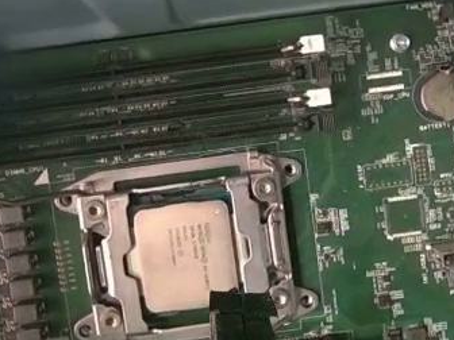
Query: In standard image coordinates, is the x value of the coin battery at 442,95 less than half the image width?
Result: no
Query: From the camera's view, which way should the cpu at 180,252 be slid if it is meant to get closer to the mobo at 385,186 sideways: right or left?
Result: right
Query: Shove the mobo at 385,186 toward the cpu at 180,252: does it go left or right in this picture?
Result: left
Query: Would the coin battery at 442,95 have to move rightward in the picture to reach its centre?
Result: no
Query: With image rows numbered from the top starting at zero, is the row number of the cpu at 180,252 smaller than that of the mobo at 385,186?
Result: no
